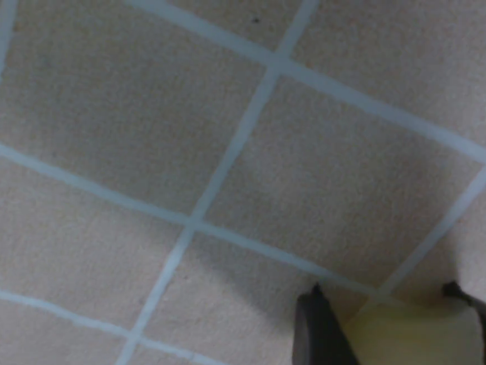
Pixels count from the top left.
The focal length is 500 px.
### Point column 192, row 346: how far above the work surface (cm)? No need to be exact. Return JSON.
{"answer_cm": 0}

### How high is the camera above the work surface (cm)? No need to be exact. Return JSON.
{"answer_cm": 9}

